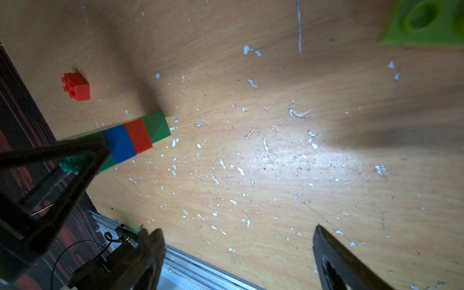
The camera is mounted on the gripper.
Aiming the tool tip at the red brick at (76, 86) without moving forward requires 26.3 cm left and 4.7 cm up.
The in-plane displacement between the gripper axis and the lime brick at (424, 22) amounts to 7.0 cm right and 9.9 cm up.
Ignoring sideways offset, the lime brick at (424, 22) is ahead of the fingertips along the approach axis by 1.1 cm.
